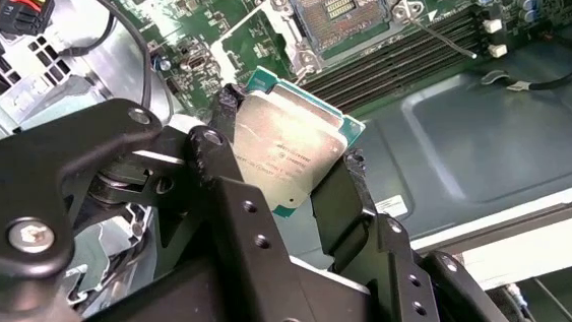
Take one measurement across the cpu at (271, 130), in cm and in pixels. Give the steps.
Actual size ~ 4.2 cm
Endpoints: (237, 103), (326, 173)
Apparent size = sqrt((326 - 237)**2 + (173 - 103)**2) = 113 px
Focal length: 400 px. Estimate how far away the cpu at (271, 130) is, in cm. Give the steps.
Distance from the camera = focal length * actual size / apparent size = 400 * 4.2 / 113 = 14.9 cm
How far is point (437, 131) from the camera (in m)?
0.281
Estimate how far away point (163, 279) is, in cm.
7.1
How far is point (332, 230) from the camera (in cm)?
13.7
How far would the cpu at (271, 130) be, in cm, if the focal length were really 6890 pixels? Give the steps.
Distance from the camera = focal length * actual size / apparent size = 6890 * 4.2 / 113 = 256.1 cm
